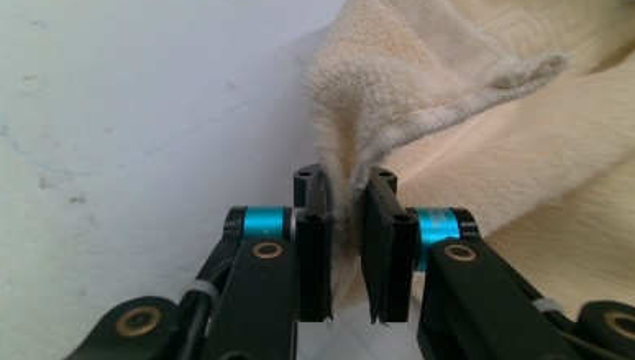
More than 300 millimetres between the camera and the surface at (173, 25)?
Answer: no
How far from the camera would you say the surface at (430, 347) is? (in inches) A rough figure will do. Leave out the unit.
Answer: 3
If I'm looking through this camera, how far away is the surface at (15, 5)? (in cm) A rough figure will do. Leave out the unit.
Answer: 17
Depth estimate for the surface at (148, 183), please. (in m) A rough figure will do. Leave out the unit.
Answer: 0.14
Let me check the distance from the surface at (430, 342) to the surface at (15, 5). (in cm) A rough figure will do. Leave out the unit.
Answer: 23
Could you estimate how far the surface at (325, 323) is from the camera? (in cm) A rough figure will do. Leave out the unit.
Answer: 13
